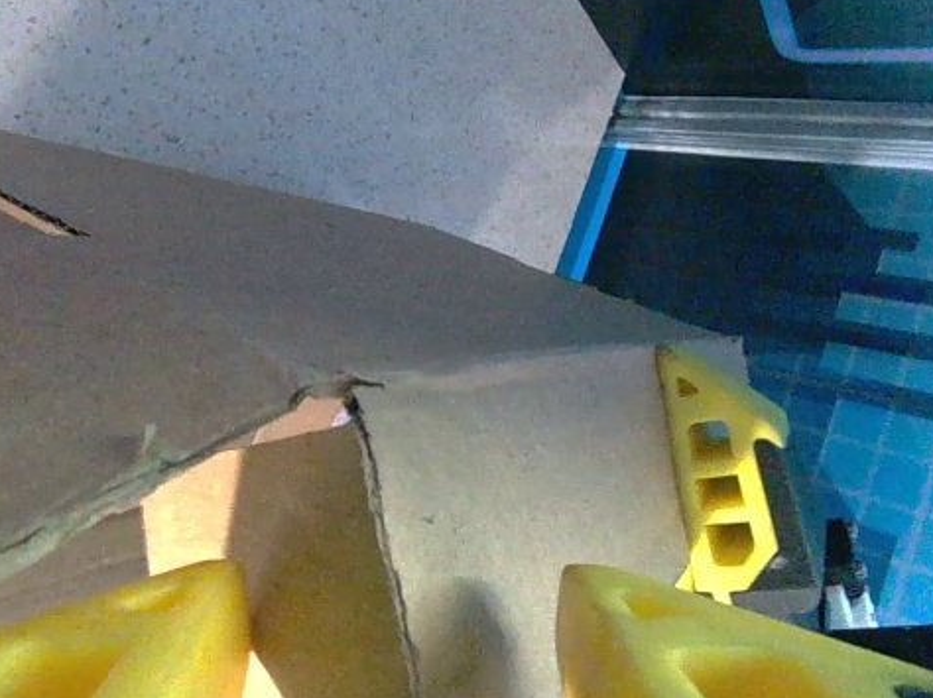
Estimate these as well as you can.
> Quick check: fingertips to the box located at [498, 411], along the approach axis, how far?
1.1 in
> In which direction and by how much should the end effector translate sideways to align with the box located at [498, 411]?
right: 0.5 in
